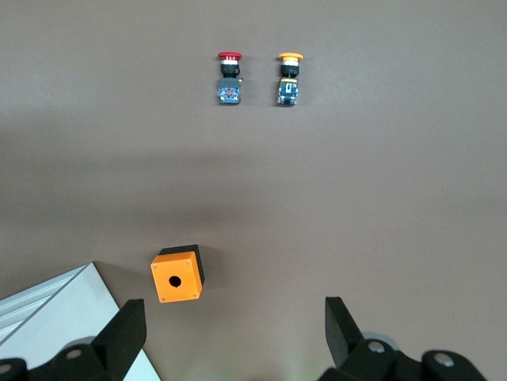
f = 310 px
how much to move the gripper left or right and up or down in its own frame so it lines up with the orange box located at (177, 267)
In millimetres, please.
Move the gripper 121 millimetres left and 113 millimetres down.
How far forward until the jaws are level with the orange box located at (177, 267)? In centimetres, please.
35.4 centimetres more.
